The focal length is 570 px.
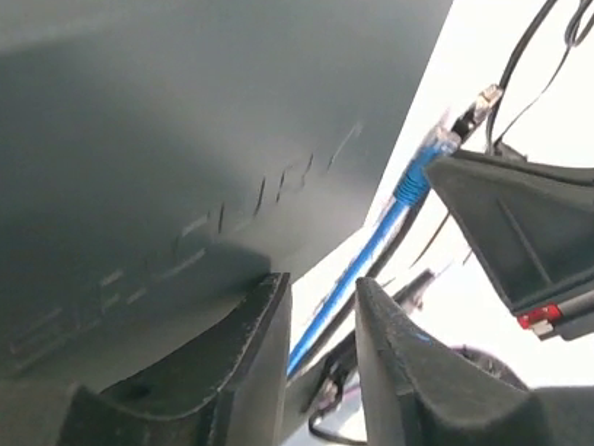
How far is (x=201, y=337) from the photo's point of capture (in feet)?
0.326

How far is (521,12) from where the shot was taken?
0.275 m

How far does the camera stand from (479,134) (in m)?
0.360

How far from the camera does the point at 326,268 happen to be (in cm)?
28.0

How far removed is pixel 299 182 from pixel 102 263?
0.052 meters

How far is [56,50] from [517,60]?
303mm

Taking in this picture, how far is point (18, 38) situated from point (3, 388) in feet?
0.118

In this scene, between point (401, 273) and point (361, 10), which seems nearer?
point (361, 10)

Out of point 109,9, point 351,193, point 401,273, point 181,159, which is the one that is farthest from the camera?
point 401,273

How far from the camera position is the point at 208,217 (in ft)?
0.343

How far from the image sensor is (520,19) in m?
0.280

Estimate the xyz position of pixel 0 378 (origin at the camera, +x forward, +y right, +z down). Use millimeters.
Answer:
(88, -45, 23)

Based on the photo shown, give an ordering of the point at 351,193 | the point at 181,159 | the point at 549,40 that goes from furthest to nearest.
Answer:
the point at 549,40 > the point at 351,193 > the point at 181,159

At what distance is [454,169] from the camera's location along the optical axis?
0.872 feet

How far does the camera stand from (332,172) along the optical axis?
13.9 cm

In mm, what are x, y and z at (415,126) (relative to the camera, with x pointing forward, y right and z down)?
(250, 53, -43)

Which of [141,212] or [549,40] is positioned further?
[549,40]

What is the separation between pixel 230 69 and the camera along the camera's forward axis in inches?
3.23

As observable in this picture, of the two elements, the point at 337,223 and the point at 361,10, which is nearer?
the point at 361,10

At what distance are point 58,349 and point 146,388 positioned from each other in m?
0.026

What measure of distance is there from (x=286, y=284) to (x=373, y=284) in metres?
0.021

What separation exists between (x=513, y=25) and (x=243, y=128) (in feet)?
0.748

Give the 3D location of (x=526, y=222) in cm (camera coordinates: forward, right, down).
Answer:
(25.8, 10.6, 0.0)
